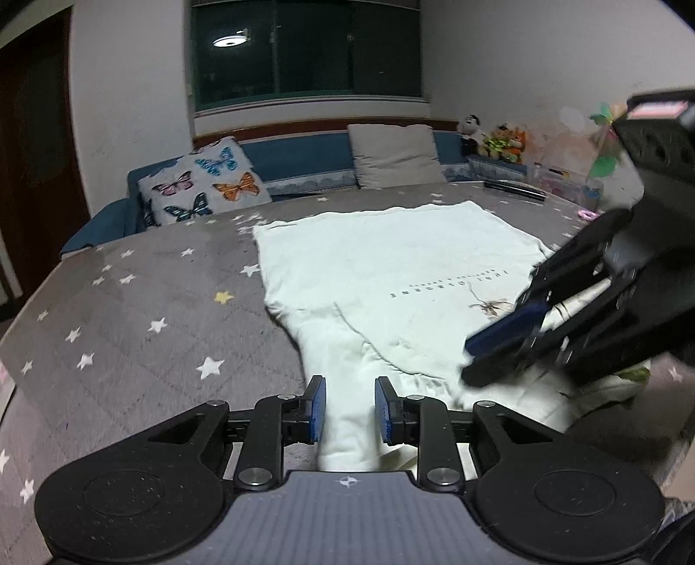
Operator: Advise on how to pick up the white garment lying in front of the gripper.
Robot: Pinch a raised fold of the fabric gently and lift slowly so it doesn't snag or drag.
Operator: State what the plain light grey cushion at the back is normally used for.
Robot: It is normally used to support the head or back while resting.
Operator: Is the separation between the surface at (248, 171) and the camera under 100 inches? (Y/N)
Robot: Y
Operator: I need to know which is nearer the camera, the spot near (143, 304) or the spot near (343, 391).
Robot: the spot near (343, 391)
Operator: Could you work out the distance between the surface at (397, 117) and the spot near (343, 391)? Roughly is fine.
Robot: around 113 inches
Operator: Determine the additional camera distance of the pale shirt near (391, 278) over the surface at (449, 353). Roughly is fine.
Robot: around 4 inches
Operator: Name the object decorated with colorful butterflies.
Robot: It is a pillow with a butterfly print.
